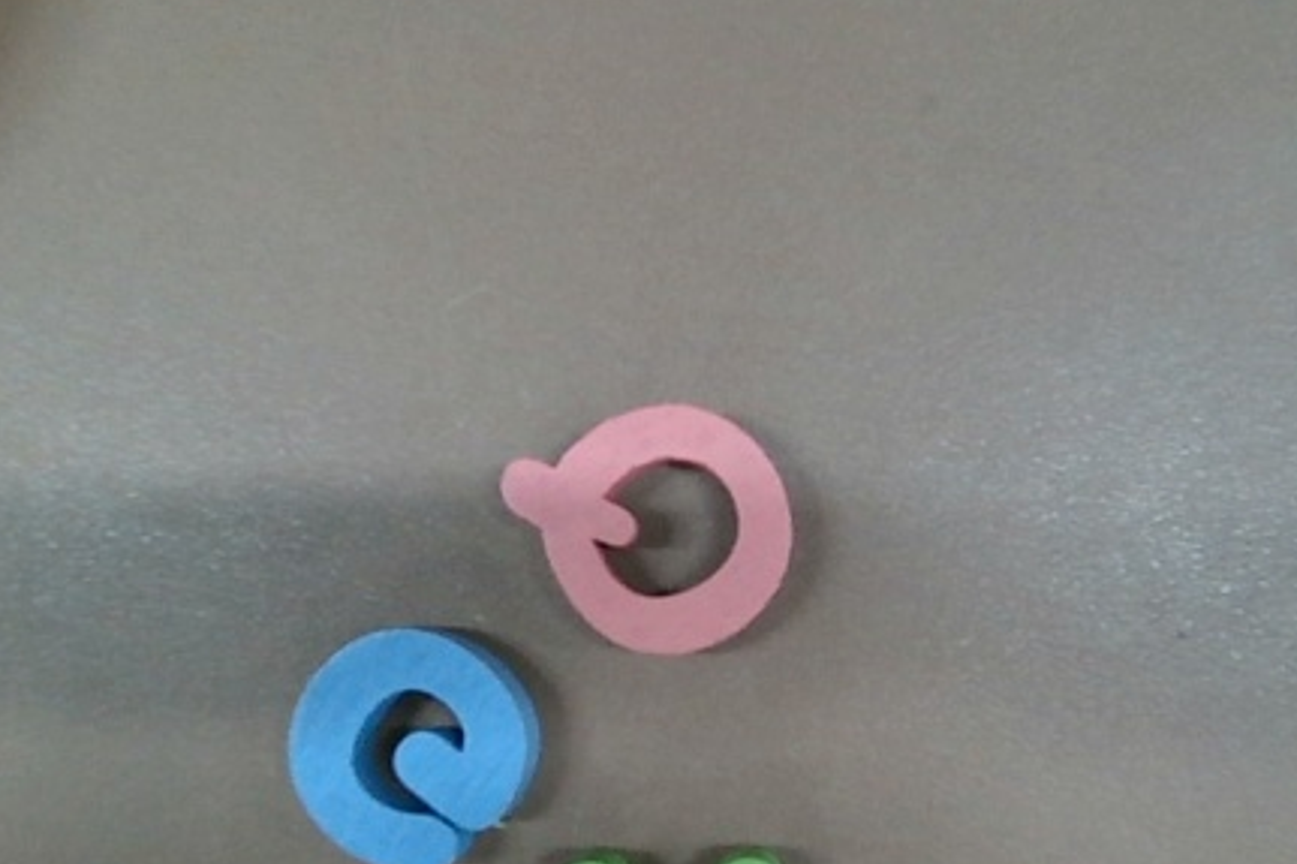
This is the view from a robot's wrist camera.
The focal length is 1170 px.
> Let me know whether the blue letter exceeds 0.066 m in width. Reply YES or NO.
NO
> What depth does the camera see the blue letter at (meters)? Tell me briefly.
About 0.154 m.
